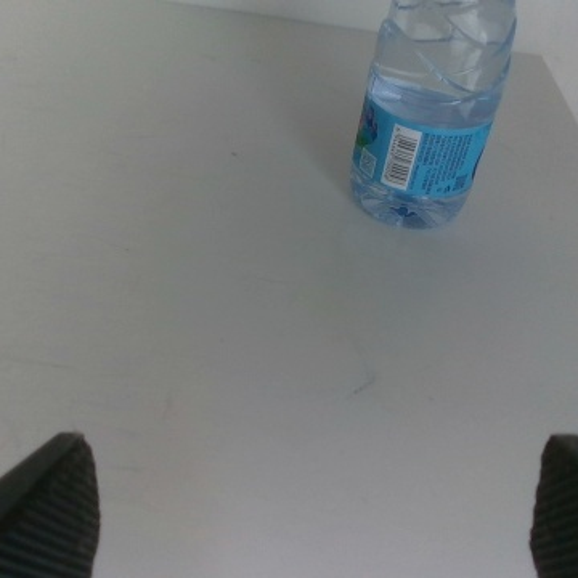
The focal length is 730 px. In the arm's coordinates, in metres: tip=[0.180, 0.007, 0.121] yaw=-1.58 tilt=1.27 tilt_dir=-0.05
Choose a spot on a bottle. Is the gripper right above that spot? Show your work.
Bottle: pixel (440, 63)
Where the gripper would land: below the picture
Offset right in the picture ~ 0.068 m
Offset up in the picture ~ 0.254 m
Picture right, in the arm's axes = (cos(yaw), sin(yaw)) = (cos(-1.58), sin(-1.58)) = (-0.009, -1.000)
Picture up, in the arm's axes = (-sin(yaw), cos(yaw)) = (1.000, -0.009)
Move = offset right * picture right + offset up * picture up = 0.068 * (-0.009, -1.000) + 0.254 * (1.000, -0.009) = (0.253, -0.070) m
Goal = tip + move = (0.180, 0.007) + (0.253, -0.070) = (0.433, -0.063) m
Length of the move = sqrt(0.253**2 + (-0.070)**2) = 0.263 m
Lined up (within 0.02 m)? 0.263 >= 0.02, so no
